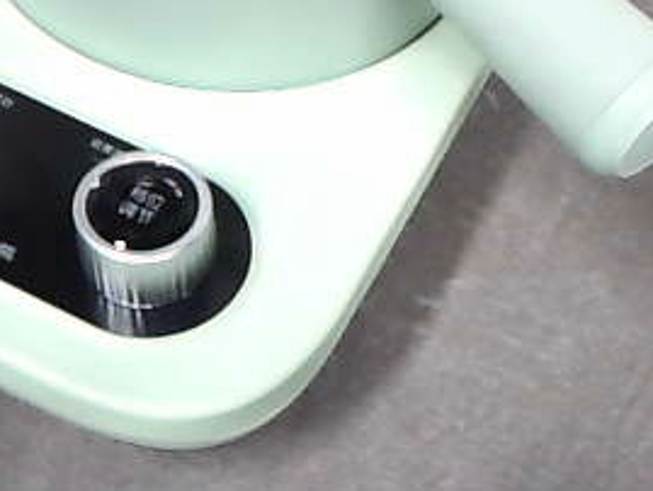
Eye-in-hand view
Prompt: I want to know how far the black panel located at x=10, y=205 is from the camera. [millimeters]
Response: 274 millimetres

Prompt: I want to know how far the spot at pixel x=93, y=256 is from the camera. [millimeters]
Response: 254 millimetres

Prompt: I want to know how far the spot at pixel x=183, y=59 is from the camera. [millimeters]
Response: 296 millimetres

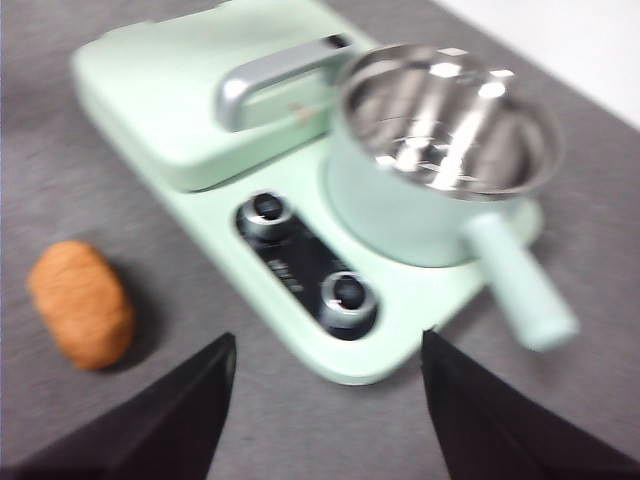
Prompt: I want to know how far the control knobs located at x=347, y=296 is from the camera. [millimeters]
Response: 293 millimetres

Prompt: I want to know how far the spot at pixel x=71, y=235 is from the camera. [millimeters]
Response: 366 millimetres

Prompt: I want to know how far the spot at pixel x=455, y=437 is from the camera. [millimeters]
Response: 98 millimetres

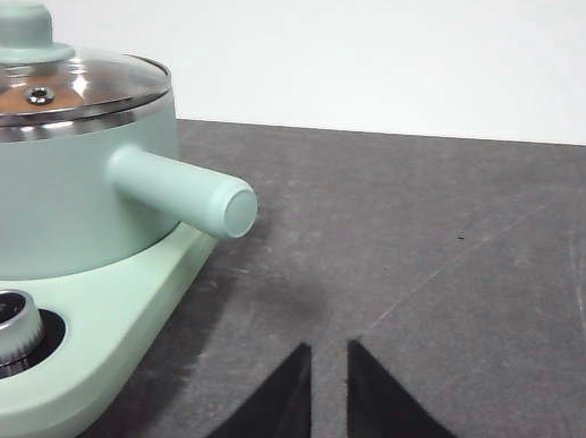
Prompt: I want to know how far the steamer located at x=47, y=192 is from the camera. [millimeters]
Response: 275 millimetres

Prompt: I want to know how far the spot at pixel x=450, y=183 is from the camera. [millimeters]
Response: 563 millimetres

Prompt: I want to know how far the spot at pixel x=378, y=46 is from the camera. [millimeters]
Response: 681 millimetres

